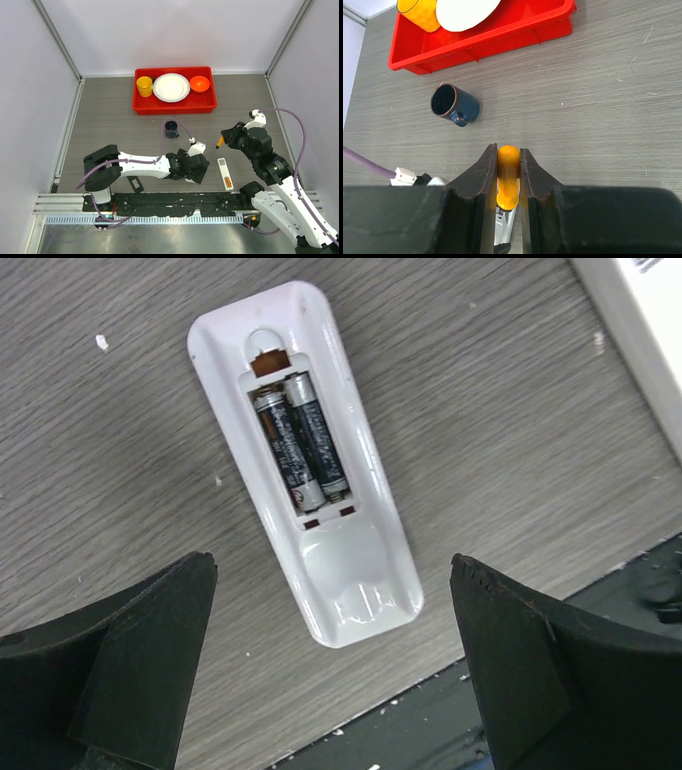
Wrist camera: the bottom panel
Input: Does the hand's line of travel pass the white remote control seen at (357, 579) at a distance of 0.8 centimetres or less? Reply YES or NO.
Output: NO
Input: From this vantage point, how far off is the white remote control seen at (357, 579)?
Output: 16.4 centimetres
